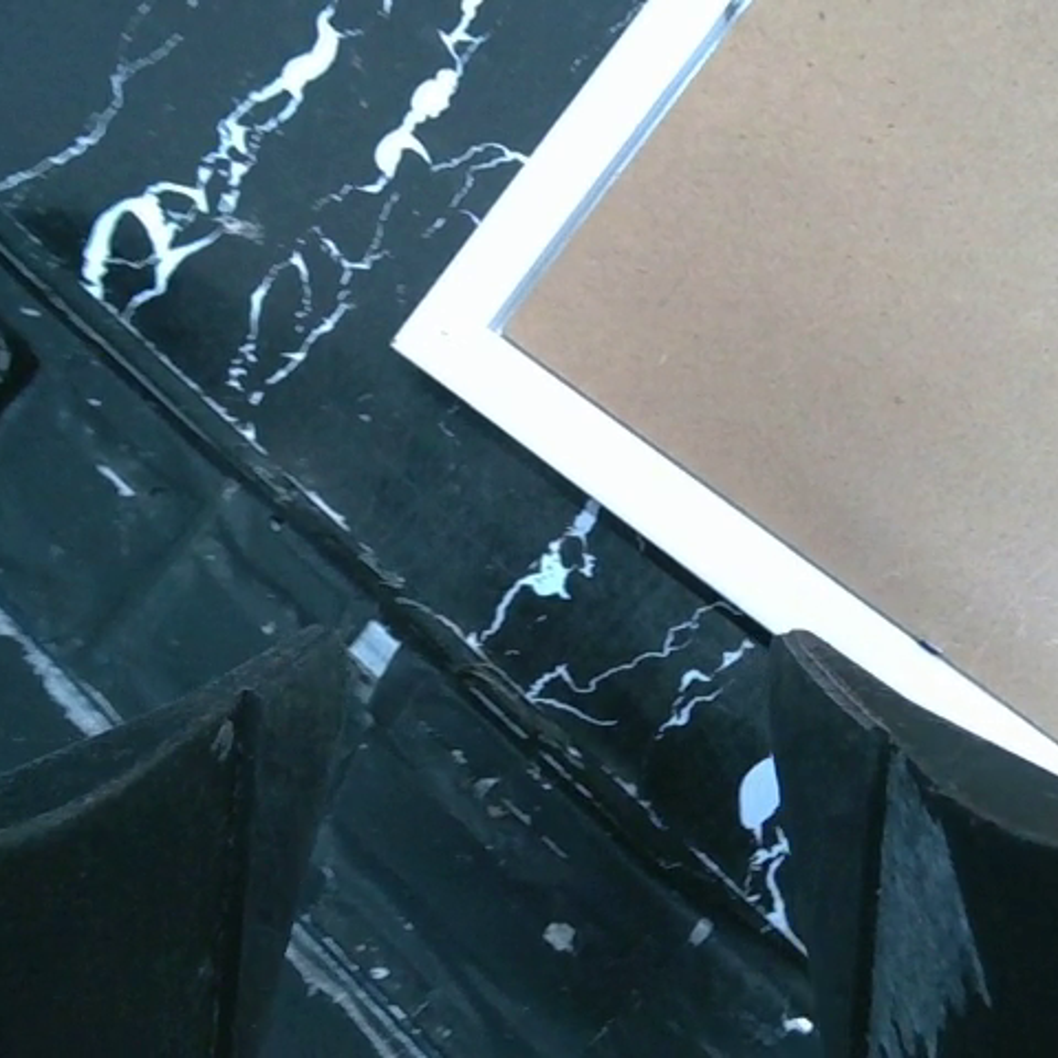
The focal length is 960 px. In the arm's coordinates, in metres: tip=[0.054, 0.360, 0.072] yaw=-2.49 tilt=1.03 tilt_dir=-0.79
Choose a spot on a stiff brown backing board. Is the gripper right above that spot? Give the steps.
Stiff brown backing board: at (1043, 281)
Where the gripper would land: (616, 658)
Gap right in the picture ≈ 0.090 m
Gap up in the picture ≈ 0.073 m
Picture right, in the arm's axes = (cos(yaw), sin(yaw)) = (cos(-2.49), sin(-2.49)) = (-0.795, -0.606)
Picture up, in the arm's axes = (-sin(yaw), cos(yaw)) = (0.606, -0.795)
Move = gap right * picture right + gap up * picture up = 0.090 * (-0.795, -0.606) + 0.073 * (0.606, -0.795) = (-0.027, -0.113) m
Goal = tip + move = (0.054, 0.360) + (-0.027, -0.113) = (0.027, 0.247) m
Distance to move = sqrt((-0.027)^2 + (-0.113)^2) = 0.116 m
Lined up (within 0.02 m)? 0.116 >= 0.02, so no
